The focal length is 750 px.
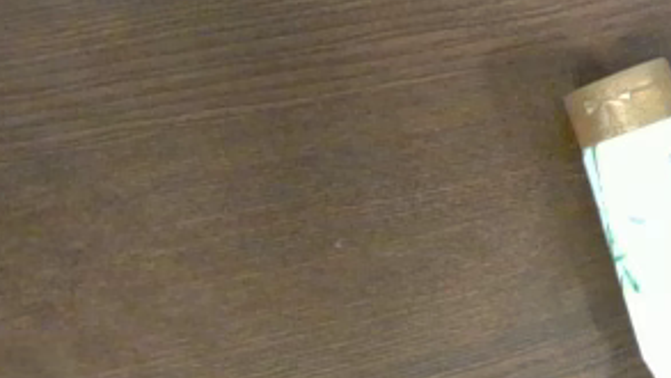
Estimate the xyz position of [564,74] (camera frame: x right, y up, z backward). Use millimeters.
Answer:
(112, 56, -356)

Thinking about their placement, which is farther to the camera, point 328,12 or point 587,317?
point 328,12

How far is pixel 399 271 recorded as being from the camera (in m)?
0.346

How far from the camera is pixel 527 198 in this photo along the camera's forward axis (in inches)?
13.72

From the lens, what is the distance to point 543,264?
1.129 ft

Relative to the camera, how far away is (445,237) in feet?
1.140

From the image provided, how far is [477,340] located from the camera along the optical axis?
34.1 cm

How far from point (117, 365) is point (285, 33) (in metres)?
0.173

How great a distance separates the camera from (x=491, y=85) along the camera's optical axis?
356 mm

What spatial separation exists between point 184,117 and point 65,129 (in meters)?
0.057

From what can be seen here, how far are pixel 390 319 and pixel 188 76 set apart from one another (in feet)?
0.492

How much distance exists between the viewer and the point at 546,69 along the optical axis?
35.6cm

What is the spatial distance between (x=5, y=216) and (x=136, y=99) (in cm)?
8.1

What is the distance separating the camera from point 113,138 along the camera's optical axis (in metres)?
0.358

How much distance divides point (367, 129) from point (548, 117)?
87 mm

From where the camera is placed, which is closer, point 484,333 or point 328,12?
point 484,333

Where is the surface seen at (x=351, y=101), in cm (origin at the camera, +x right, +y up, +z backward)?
(0.8, 4.2, -35.7)

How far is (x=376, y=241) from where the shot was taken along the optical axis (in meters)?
0.348

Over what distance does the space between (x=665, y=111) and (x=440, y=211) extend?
0.363ft

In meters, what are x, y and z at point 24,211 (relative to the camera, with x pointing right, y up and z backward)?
(-0.145, -0.010, -0.355)
